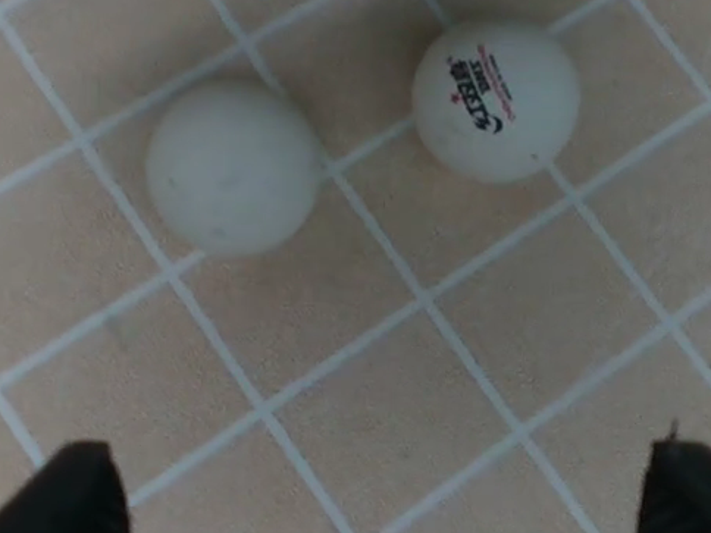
**Question:** I'm checking: pixel (152, 21) further than 250 millimeters from the camera?
A: No B: Yes
**Answer:** B

**Question:** How far away does pixel (162, 391) sit from the point where this was shot?
A: 565 millimeters B: 311 millimeters
**Answer:** B

**Question:** Which one is closer up, pixel (294, 68) or pixel (650, 479)?
A: pixel (650, 479) B: pixel (294, 68)
**Answer:** A

**Question:** Pixel (247, 419) — depth?
A: 1086 millimeters B: 582 millimeters C: 312 millimeters D: 2025 millimeters
**Answer:** C

**Question:** Can you measure pixel (650, 479) to pixel (152, 21)?
A: 514 millimeters B: 247 millimeters
**Answer:** B

**Question:** Estimate how far from the lens pixel (404, 344) is.
A: 1304 millimeters B: 322 millimeters C: 160 millimeters D: 648 millimeters
**Answer:** B

**Question:** What's the distance from my viewpoint to pixel (708, 125)?
A: 900 millimeters B: 217 millimeters C: 560 millimeters D: 348 millimeters
**Answer:** D

